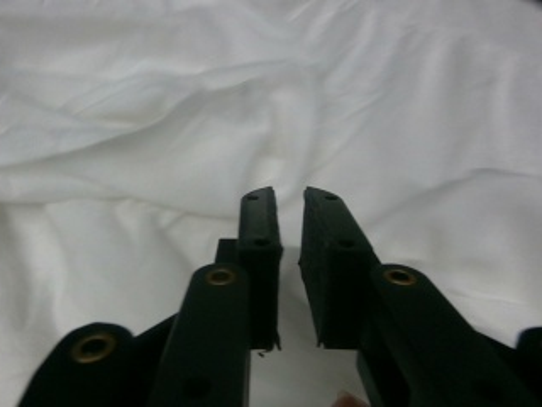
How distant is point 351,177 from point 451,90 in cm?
12.6

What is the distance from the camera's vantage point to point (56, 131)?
22.2 cm

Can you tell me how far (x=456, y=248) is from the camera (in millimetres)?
207

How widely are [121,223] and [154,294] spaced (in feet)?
0.15

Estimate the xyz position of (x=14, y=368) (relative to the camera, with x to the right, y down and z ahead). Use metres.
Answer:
(-0.109, 0.070, 0.150)

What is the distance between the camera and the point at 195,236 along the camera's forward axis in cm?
19.7

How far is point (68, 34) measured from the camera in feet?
0.93

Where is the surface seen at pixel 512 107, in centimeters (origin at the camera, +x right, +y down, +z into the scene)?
(17.9, -7.1, 28.1)

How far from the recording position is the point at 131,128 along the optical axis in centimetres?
22.9

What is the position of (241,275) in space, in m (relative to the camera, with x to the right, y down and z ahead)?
(-0.006, 0.014, 0.073)

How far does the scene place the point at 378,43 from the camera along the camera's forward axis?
31.1 centimetres

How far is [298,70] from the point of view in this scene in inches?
11.01

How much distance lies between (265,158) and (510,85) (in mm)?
212

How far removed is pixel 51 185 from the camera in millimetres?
201

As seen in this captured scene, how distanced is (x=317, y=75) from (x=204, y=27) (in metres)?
0.11

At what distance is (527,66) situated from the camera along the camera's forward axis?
0.31 meters

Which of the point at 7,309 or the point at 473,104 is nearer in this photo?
the point at 7,309

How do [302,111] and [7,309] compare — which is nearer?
[7,309]

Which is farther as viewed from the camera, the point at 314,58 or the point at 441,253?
the point at 314,58

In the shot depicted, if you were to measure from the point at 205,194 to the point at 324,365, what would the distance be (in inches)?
4.24

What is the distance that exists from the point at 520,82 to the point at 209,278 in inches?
12.91
